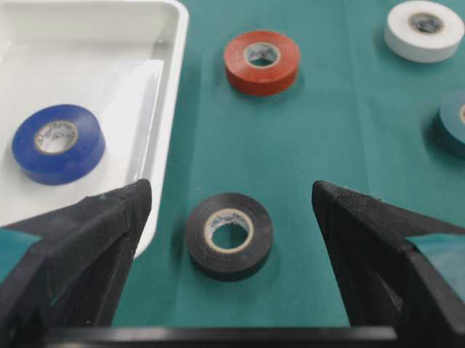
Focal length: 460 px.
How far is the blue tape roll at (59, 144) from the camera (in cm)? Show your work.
Actual size ≈ 7.4 cm
Edges: (16, 160), (100, 129)
Apparent size = √((100 - 16)² + (160 - 129)²) = 90 px
Distance = focal length × actual size / apparent size = 460 × 7.4 / 90 = 37.8 cm
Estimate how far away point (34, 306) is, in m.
0.089
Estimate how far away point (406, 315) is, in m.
0.098
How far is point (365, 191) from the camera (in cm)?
38.5
